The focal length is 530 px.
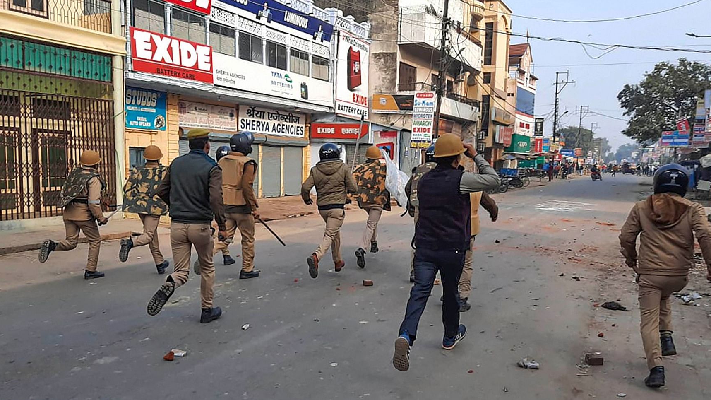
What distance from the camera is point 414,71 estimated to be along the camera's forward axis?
29.1 meters

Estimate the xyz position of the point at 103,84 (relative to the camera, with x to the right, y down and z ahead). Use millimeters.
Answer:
(-6184, -2845, 13058)

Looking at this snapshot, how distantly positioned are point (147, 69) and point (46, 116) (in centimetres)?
325

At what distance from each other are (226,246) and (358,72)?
18476 millimetres

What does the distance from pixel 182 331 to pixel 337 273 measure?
2904 millimetres

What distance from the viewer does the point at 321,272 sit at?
747cm

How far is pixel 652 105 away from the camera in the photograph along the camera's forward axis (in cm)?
3740

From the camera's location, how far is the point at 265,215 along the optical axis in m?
15.8

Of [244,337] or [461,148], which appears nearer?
[461,148]

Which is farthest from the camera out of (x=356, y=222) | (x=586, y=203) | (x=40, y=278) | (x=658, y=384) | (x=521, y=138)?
(x=521, y=138)

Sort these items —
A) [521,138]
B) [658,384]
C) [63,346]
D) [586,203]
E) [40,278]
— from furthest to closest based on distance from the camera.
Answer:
1. [521,138]
2. [586,203]
3. [40,278]
4. [63,346]
5. [658,384]

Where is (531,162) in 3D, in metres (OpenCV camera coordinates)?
(14.39, -3.04, 42.87)

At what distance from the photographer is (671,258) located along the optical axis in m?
3.88

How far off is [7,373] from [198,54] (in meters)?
13.5

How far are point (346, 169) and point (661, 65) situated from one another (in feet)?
128

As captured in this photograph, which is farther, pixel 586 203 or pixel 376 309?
pixel 586 203

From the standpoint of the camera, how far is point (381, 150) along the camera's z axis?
8203mm

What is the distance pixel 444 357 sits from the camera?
434 cm

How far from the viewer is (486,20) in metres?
40.2

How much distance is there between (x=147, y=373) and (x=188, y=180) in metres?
1.79

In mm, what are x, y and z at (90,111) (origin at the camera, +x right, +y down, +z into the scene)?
(-6280, -2094, 12593)

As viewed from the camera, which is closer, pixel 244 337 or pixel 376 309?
pixel 244 337

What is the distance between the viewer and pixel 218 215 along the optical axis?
508cm
